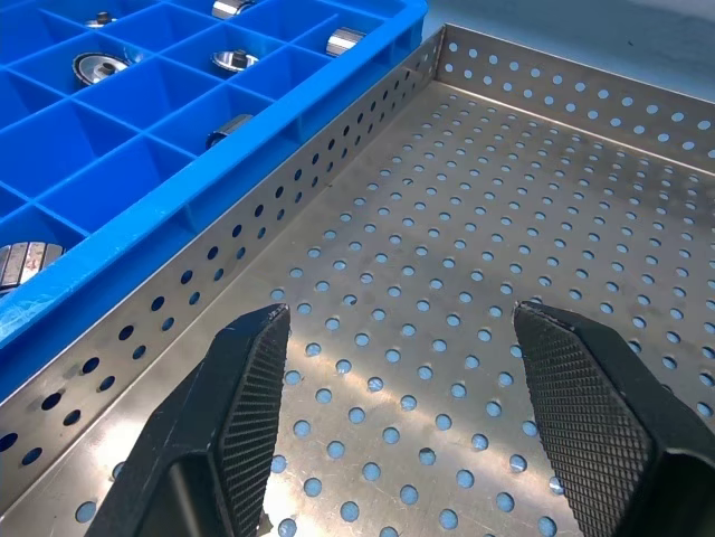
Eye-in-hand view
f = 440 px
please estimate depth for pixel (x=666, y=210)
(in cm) 26.8
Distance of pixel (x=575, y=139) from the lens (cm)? 31.0
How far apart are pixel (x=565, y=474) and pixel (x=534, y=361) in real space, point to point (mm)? 23
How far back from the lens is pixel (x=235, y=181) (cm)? 18.7
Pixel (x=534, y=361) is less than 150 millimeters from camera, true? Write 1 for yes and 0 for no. 1
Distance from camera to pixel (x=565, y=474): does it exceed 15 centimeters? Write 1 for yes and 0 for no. 0
